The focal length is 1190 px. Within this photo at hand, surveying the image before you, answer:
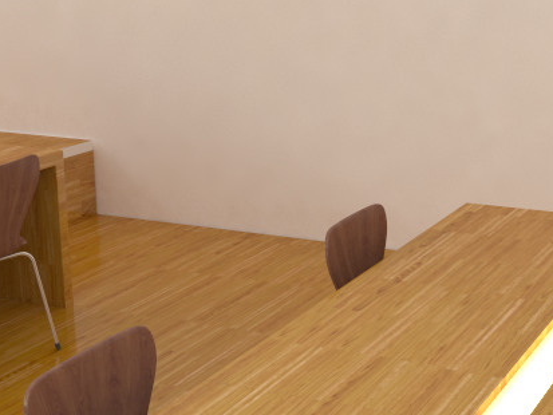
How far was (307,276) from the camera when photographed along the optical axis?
497 cm

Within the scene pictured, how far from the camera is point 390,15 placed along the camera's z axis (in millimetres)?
5122

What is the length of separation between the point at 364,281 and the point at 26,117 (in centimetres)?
364

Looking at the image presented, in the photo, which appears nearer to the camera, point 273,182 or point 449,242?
point 449,242

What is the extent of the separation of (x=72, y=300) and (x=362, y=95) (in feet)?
5.15

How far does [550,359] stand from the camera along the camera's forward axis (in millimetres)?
2395

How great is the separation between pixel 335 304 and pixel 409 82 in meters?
2.60

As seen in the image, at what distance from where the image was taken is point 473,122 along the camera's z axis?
505cm

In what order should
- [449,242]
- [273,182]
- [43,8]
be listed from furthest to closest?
[43,8], [273,182], [449,242]

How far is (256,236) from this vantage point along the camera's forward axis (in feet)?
18.4

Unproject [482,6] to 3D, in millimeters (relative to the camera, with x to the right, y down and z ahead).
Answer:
(856, -835, 4927)

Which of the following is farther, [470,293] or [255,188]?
[255,188]

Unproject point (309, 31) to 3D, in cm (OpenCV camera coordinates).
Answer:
(15, -78, 531)

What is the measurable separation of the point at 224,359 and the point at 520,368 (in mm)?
1834

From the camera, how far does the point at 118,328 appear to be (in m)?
4.37

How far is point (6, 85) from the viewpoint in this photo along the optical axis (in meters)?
6.14

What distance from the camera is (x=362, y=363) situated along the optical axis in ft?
7.66

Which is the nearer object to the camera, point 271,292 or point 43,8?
point 271,292

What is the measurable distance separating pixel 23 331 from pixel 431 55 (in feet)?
6.72

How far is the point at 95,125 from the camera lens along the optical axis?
234 inches

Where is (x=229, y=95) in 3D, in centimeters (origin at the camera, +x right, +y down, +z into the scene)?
(-21, -51, 557)

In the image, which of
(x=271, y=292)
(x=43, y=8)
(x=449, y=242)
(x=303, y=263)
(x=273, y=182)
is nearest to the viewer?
(x=449, y=242)

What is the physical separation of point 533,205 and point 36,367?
2.21 m
